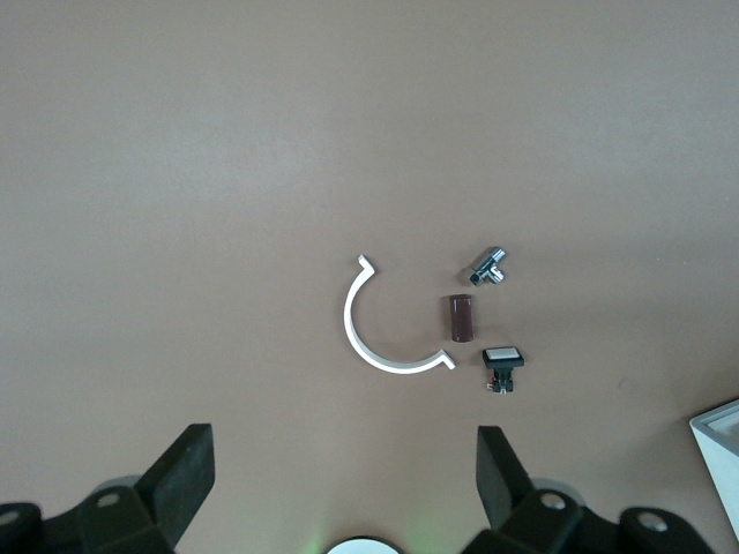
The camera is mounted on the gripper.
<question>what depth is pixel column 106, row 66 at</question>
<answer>0.582 meters.</answer>
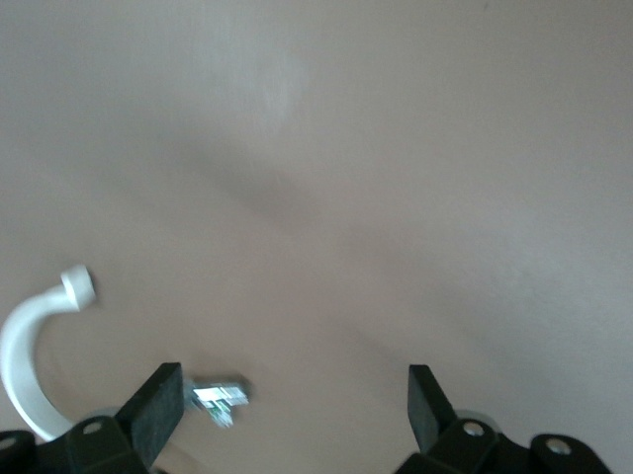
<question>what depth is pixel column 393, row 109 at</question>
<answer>0.300 meters.</answer>
